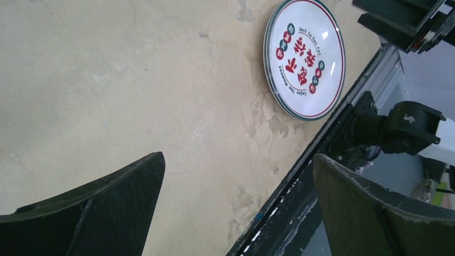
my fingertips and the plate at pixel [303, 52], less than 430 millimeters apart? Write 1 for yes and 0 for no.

1

